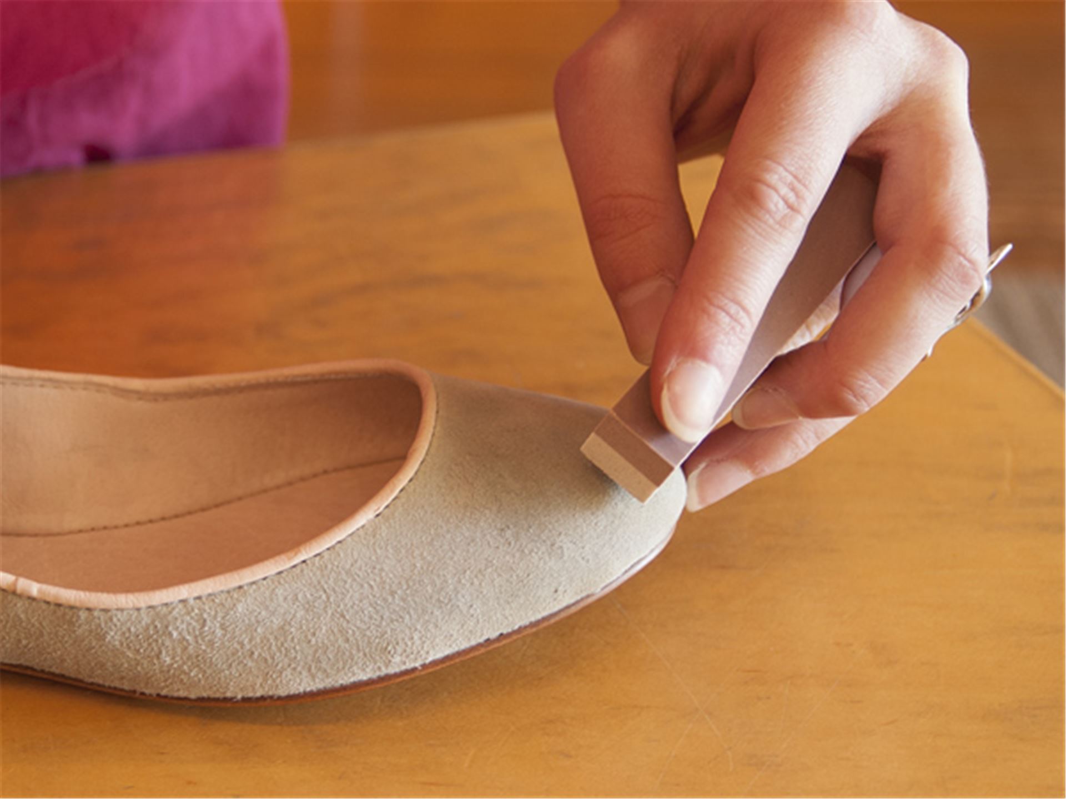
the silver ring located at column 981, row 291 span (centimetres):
2.8
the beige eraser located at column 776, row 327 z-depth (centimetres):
32.3
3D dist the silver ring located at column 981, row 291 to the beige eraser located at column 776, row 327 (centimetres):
4.2
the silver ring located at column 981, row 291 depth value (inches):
12.9
